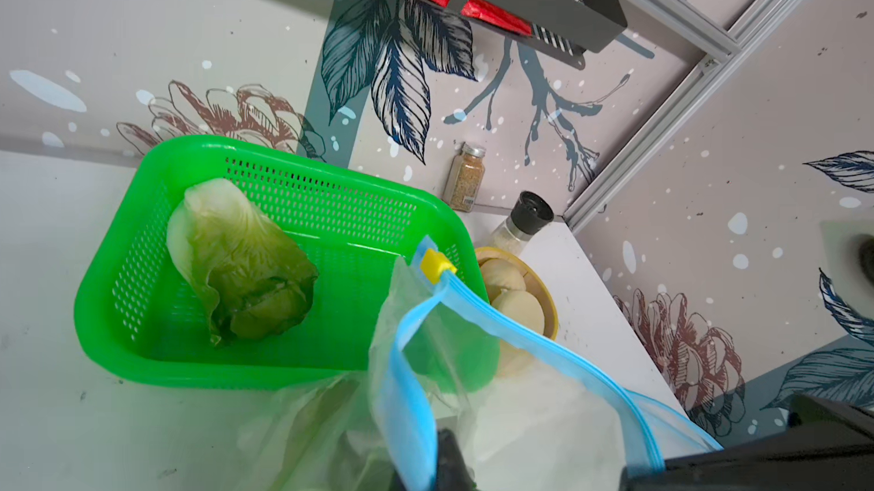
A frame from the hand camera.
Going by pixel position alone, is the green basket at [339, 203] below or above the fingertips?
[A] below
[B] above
[B]
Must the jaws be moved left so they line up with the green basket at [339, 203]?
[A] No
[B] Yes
[B]
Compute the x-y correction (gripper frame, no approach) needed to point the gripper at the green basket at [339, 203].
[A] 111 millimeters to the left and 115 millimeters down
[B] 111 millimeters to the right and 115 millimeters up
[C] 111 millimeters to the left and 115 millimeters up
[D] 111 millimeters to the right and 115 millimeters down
[A]
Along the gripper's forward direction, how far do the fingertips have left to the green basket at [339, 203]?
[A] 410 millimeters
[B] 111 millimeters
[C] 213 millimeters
[A]
